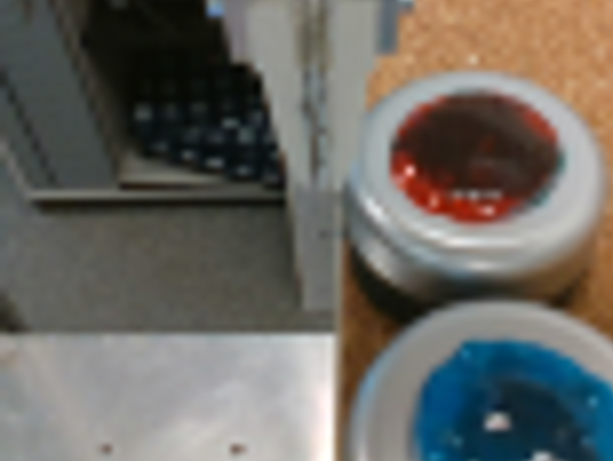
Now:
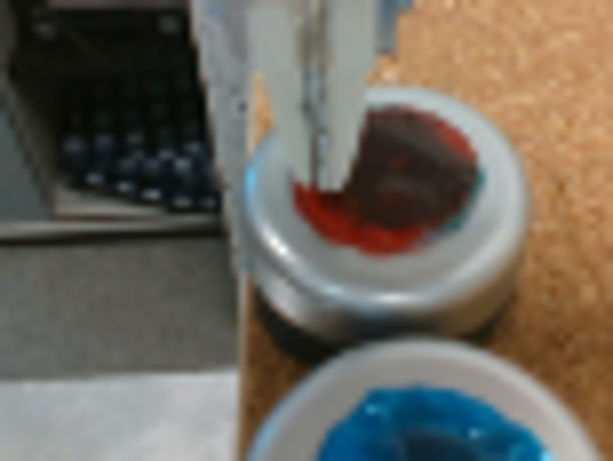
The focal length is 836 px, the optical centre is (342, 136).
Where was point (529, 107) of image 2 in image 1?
[604, 94]
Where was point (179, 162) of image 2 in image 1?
[242, 132]
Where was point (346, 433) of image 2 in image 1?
[445, 377]
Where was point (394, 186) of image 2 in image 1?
[482, 165]
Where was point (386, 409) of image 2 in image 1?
[479, 358]
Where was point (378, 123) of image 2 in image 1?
[466, 106]
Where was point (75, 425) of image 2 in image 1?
[152, 376]
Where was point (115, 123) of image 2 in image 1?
[182, 93]
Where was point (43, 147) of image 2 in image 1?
[114, 114]
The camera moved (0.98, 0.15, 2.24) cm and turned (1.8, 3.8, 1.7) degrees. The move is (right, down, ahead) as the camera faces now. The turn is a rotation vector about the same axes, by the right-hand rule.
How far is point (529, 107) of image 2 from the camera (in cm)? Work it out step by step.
Match in image 1: (604, 94)
Lens distortion: small
Without the rotation = (604, 94) rotated by (-1.8, -3.8, -1.7) degrees = (543, 114)
Parallax in x = 543 - 529 = 14 px
Pixels from centre = 543 - 342 = 201 px
Depth = (focal length × move right - pixels from centre × move ahead) / parallax = (836 × 0.98 - 201 × 2.24) / 14 = (819.28 - 450.24) / 14 = 369.04 / 14 = 26.4 cm
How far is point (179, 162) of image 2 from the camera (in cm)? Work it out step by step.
Match in image 1: (242, 132)
Lens distortion: small
Without the rotation = (242, 132) rotated by (-1.8, -3.8, -1.7) degrees = (185, 162)
Parallax in x = 185 - 179 = 6 px, too small to triangulate
Depth by eye ≈ 174.3 cm
